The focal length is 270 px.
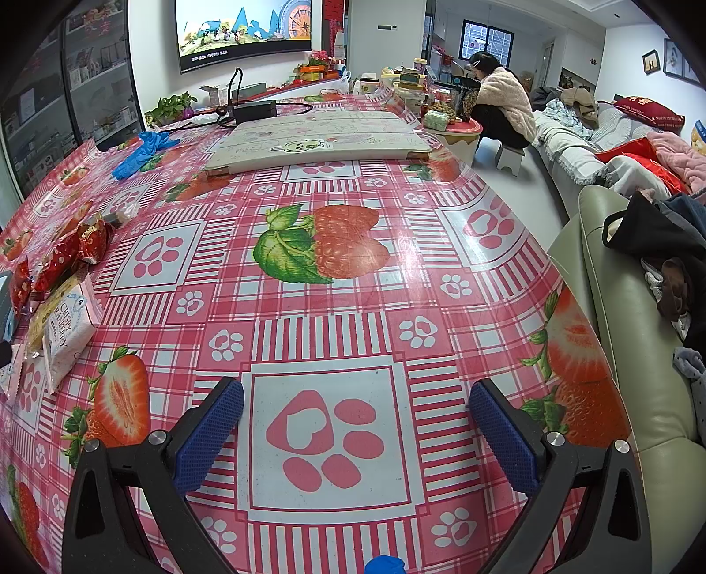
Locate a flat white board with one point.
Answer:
[318, 141]

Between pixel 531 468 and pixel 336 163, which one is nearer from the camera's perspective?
pixel 531 468

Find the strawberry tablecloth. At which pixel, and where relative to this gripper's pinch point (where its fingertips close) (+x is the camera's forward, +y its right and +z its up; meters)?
[327, 247], offset (0.038, -0.019, 0.071)

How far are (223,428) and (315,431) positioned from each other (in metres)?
0.037

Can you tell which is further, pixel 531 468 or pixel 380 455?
pixel 380 455

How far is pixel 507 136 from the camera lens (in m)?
1.337

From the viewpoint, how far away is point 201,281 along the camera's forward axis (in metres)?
0.149

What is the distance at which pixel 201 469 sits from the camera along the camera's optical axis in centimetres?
6.6

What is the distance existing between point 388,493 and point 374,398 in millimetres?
42

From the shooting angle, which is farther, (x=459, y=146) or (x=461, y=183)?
(x=459, y=146)

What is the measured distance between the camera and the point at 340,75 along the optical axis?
267.9cm

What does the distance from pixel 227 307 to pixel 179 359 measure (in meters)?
0.039

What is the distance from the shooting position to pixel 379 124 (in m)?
0.309

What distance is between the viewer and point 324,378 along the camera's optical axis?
0.117 m

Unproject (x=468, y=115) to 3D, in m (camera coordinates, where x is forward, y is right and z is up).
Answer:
(1.097, 0.591, 0.979)

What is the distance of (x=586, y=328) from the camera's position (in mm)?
94

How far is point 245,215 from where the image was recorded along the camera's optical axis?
0.189 metres

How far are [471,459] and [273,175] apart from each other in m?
0.265

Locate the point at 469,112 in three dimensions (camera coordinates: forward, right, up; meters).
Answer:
(1.082, 0.594, 0.995)
